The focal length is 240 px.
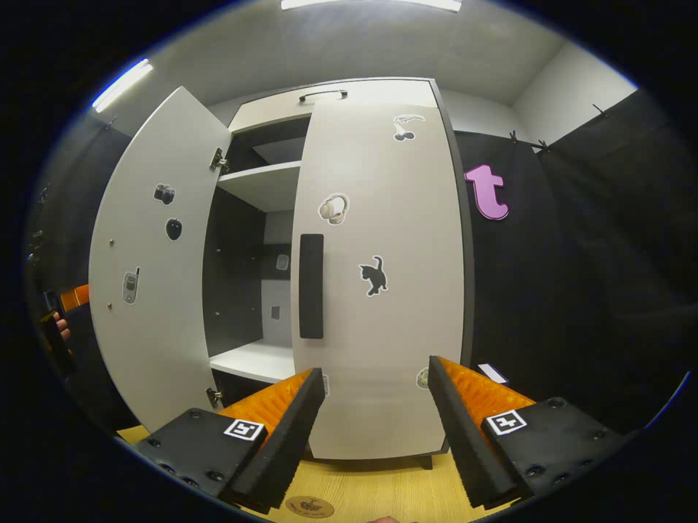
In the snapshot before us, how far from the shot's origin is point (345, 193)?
36.1 centimetres

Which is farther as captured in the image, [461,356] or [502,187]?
[502,187]

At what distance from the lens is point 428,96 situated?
1.288 ft

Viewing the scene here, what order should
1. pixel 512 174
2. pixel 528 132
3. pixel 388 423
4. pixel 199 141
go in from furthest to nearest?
pixel 528 132 → pixel 512 174 → pixel 199 141 → pixel 388 423

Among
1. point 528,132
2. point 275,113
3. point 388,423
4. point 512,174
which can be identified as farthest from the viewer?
point 528,132

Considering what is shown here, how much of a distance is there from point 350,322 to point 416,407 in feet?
0.651

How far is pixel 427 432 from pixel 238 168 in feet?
2.672

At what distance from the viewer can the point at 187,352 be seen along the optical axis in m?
0.374

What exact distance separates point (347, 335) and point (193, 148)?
1.739 ft

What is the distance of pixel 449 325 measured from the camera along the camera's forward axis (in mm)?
310

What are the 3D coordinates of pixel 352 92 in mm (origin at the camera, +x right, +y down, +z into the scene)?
(-5, -472, 429)

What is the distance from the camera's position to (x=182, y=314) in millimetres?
381

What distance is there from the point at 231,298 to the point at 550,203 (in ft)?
4.451

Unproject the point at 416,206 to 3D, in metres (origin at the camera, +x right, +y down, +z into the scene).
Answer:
(0.103, -0.098, 0.342)

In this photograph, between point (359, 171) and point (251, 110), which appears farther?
point (251, 110)

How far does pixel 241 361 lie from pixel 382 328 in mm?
387

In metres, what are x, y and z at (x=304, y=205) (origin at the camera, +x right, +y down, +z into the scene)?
(-0.074, -0.105, 0.368)

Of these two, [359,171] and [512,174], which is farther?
[512,174]

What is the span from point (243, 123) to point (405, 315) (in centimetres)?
65.3

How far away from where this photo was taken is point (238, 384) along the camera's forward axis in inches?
20.53

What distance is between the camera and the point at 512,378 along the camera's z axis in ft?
2.319

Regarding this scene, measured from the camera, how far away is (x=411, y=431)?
288 mm

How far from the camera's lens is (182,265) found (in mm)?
391
